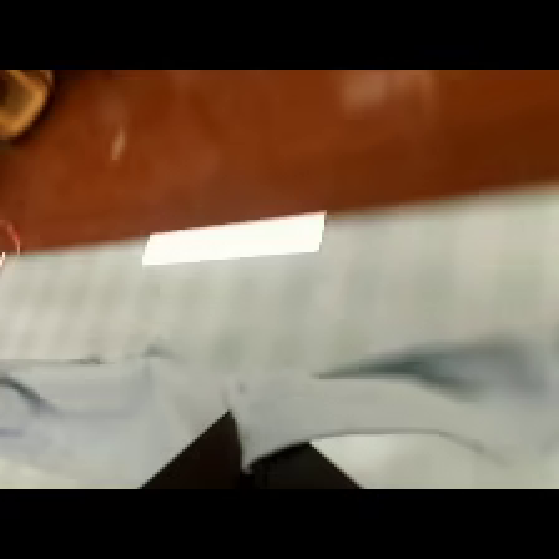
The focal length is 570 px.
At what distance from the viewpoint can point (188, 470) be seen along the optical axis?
0.140m

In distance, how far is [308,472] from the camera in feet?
0.452

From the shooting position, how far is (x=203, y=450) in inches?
6.02

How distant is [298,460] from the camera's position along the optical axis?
0.146 meters
